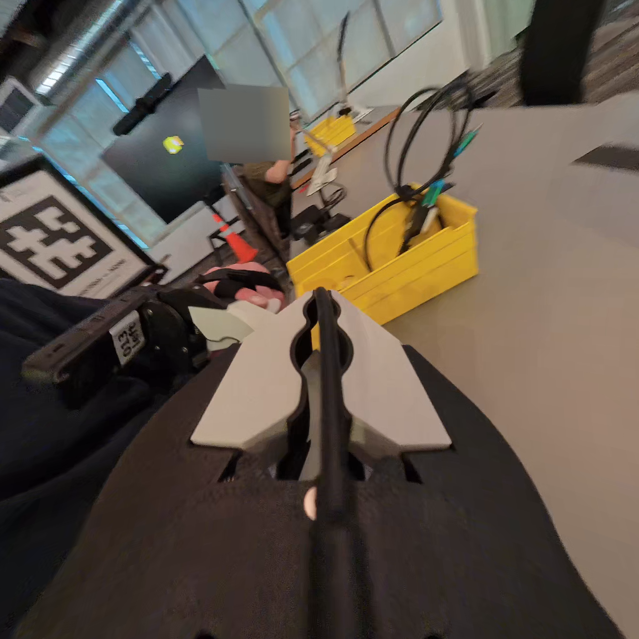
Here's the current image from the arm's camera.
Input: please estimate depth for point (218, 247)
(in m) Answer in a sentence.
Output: The camera sees point (218, 247) at a depth of 4.98 m.
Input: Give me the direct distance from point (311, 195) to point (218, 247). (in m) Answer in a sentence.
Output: distance from point (311, 195) to point (218, 247) is roughly 4.12 m
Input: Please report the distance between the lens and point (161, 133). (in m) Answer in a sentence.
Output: The distance from the camera to point (161, 133) is 3.05 m.
